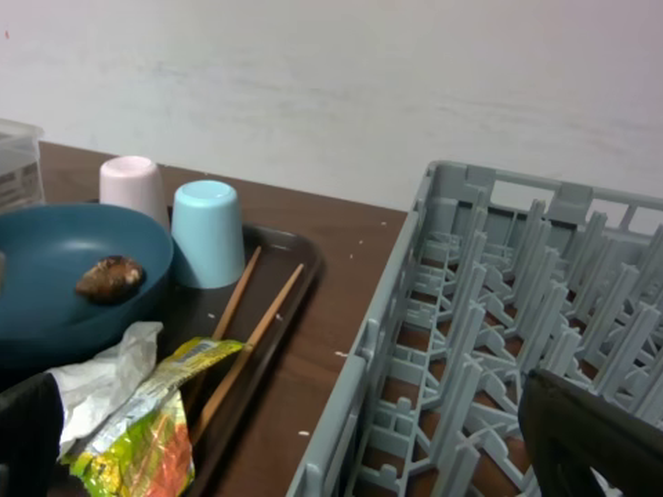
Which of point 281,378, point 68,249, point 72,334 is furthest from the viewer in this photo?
point 68,249

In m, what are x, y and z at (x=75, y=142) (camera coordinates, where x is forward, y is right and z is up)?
(0.708, -0.426, 0.176)

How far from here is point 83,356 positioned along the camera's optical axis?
289mm

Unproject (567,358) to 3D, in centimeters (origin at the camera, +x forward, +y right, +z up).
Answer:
(27.6, 13.8, -6.5)

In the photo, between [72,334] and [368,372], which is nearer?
[368,372]

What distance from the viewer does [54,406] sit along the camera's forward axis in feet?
0.277

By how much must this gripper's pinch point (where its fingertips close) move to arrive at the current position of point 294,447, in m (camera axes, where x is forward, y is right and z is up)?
(0.188, -0.015, -0.092)

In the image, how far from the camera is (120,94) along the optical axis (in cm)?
64.8

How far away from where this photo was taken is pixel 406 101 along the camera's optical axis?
564 millimetres

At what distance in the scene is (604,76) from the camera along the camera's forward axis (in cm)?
50.7

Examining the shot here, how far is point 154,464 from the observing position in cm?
22.7

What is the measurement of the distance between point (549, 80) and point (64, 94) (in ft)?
2.250

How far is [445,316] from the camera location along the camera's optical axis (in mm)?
402

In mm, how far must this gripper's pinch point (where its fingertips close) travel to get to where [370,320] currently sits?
150

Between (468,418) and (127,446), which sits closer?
(127,446)

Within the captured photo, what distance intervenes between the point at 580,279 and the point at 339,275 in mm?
248

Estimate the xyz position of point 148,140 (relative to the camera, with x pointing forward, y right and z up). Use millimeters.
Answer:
(673, -285, 169)

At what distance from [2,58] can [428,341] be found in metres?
0.775

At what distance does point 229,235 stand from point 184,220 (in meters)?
0.043

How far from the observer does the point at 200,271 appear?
401 mm

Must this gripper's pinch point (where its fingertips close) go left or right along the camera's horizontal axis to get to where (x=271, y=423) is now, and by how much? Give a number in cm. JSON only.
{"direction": "left", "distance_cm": 3.2}

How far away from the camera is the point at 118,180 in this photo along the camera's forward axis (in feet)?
1.365

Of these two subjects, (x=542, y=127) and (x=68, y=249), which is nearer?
(x=68, y=249)

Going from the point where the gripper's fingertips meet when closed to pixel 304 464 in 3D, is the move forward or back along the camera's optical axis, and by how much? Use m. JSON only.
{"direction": "forward", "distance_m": 0.070}

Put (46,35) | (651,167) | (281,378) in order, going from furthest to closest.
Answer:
(46,35), (651,167), (281,378)

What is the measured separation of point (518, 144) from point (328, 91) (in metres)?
0.242

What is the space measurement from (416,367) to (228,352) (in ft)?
0.457
